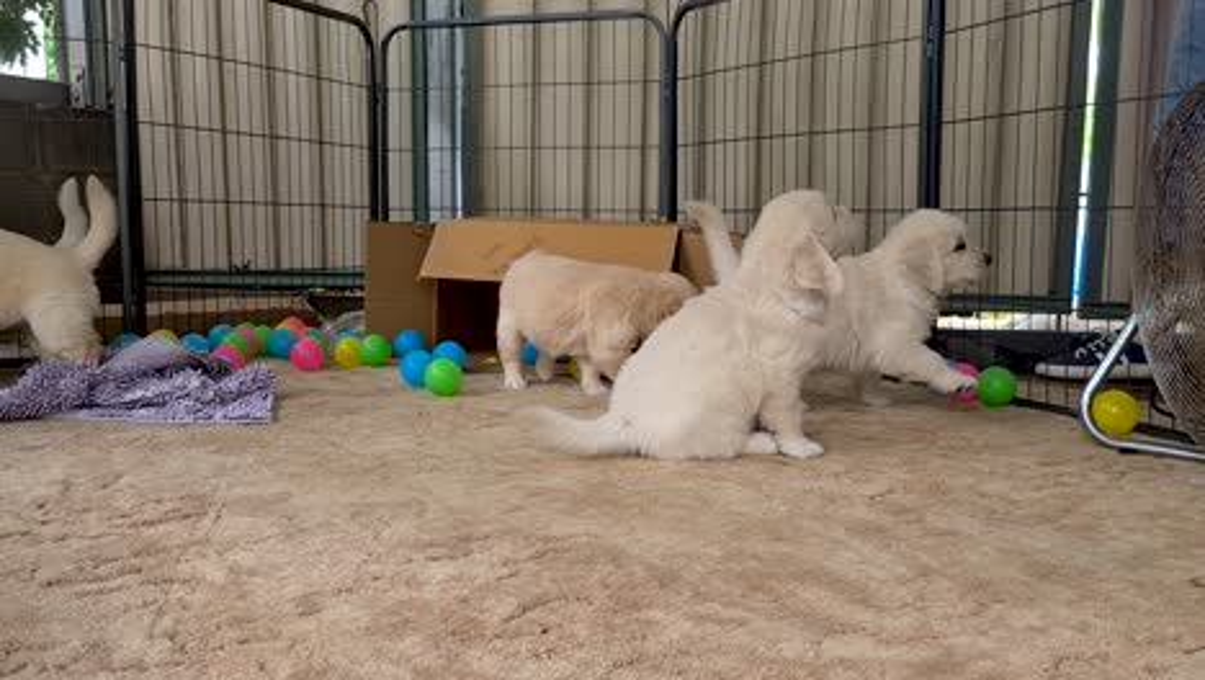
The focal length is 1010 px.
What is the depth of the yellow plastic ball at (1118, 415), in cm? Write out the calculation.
Edges: (1091, 412), (1140, 412)
Real size ≈ 11.7 cm
Size in the image = 1140 - 1091 = 49 px
Distance = focal length · real size / size in the image = 1010 · 11.7 / 49 = 241.2 cm
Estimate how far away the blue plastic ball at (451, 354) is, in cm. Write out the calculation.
Edges: (433, 348), (468, 362)
Real size ≈ 12.5 cm
Size in the image = √((468 - 433)² + (362 - 348)²) = 38 px
Distance = focal length · real size / size in the image = 1010 · 12.5 / 38 = 332.2 cm
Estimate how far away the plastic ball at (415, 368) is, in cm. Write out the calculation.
Edges: (415, 349), (415, 388)
Real size ≈ 11.9 cm
Size in the image = 388 - 349 = 39 px
Distance = focal length · real size / size in the image = 1010 · 11.9 / 39 = 308.2 cm
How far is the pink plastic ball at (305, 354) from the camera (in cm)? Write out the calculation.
Edges: (289, 356), (325, 356)
Real size ≈ 12.1 cm
Size in the image = 325 - 289 = 36 px
Distance = focal length · real size / size in the image = 1010 · 12.1 / 36 = 339.5 cm
